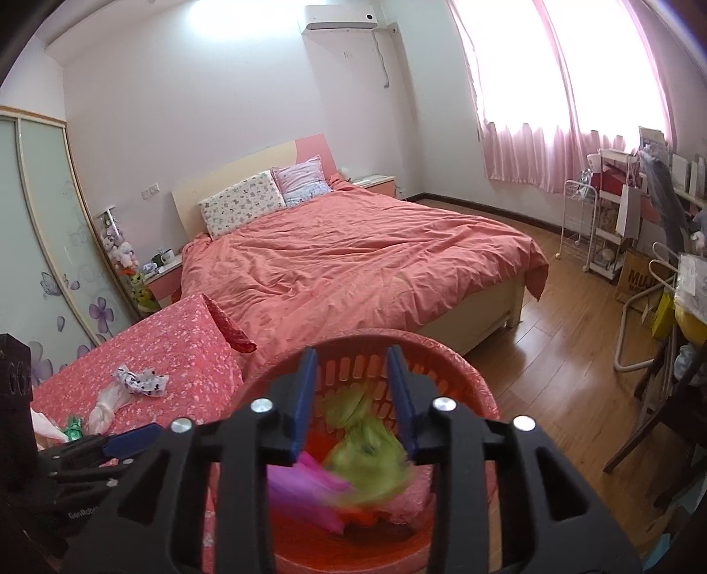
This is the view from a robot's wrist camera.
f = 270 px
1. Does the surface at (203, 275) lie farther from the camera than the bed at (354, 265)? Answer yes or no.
Yes
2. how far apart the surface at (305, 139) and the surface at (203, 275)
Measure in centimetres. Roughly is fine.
165
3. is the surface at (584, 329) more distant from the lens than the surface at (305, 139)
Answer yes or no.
No
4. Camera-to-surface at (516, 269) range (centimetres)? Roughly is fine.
89
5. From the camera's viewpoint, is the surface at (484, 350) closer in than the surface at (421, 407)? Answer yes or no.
No
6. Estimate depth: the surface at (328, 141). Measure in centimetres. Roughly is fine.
243
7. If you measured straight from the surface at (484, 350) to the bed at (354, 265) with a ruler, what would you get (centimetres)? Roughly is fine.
71
